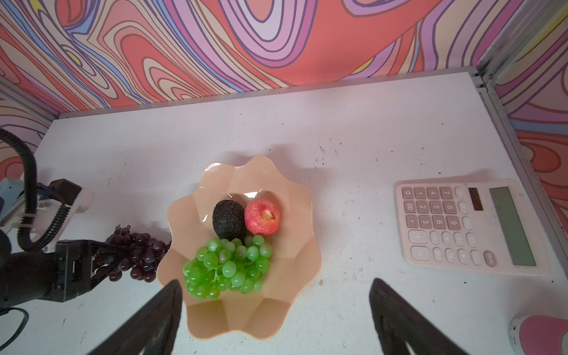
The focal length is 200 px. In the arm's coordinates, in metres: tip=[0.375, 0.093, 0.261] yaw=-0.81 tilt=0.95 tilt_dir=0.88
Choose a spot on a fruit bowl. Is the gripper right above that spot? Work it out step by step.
Fruit bowl: pixel (253, 313)
Spot straight below the gripper: (301, 289)
Gap right in the image ~ -0.071 m
Gap up in the image ~ -0.029 m
Image right, in the arm's axes = (cos(yaw), sin(yaw)) = (cos(-0.81), sin(-0.81)) = (0.689, -0.724)
Image up, in the arm's axes = (-sin(yaw), cos(yaw)) = (0.724, 0.689)
Move = gap right * image right + gap up * image up = -0.071 * (0.689, -0.724) + (-0.029) * (0.724, 0.689) = (-0.070, 0.031) m
New position = tip + move = (0.375, 0.093) + (-0.070, 0.031) = (0.305, 0.124) m
Length of the move = sqrt((-0.070)**2 + 0.031**2) = 0.077 m
Lined up (within 0.02 m)? 0.077 >= 0.02, so no
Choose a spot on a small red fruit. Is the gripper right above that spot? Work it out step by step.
Small red fruit: pixel (261, 211)
Spot straight below the gripper: (301, 289)
Gap right in the image ~ -0.059 m
Gap up in the image ~ 0.105 m
Image right, in the arm's axes = (cos(yaw), sin(yaw)) = (cos(-0.81), sin(-0.81)) = (0.689, -0.724)
Image up, in the arm's axes = (-sin(yaw), cos(yaw)) = (0.724, 0.689)
Move = gap right * image right + gap up * image up = -0.059 * (0.689, -0.724) + 0.105 * (0.724, 0.689) = (0.035, 0.115) m
New position = tip + move = (0.375, 0.093) + (0.035, 0.115) = (0.410, 0.208) m
Length of the move = sqrt(0.035**2 + 0.115**2) = 0.120 m
Lined up (within 0.02 m)? 0.120 >= 0.02, so no
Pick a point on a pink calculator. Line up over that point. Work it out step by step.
Pink calculator: pixel (470, 226)
Spot straight below the gripper: (301, 289)
Gap right in the image ~ 0.255 m
Gap up in the image ~ 0.081 m
Image right, in the arm's axes = (cos(yaw), sin(yaw)) = (cos(-0.81), sin(-0.81)) = (0.689, -0.724)
Image up, in the arm's axes = (-sin(yaw), cos(yaw)) = (0.724, 0.689)
Move = gap right * image right + gap up * image up = 0.255 * (0.689, -0.724) + 0.081 * (0.724, 0.689) = (0.234, -0.129) m
New position = tip + move = (0.375, 0.093) + (0.234, -0.129) = (0.609, -0.036) m
Length of the move = sqrt(0.234**2 + (-0.129)**2) = 0.267 m
Lined up before the move (within 0.02 m)? 0.267 >= 0.02, so no
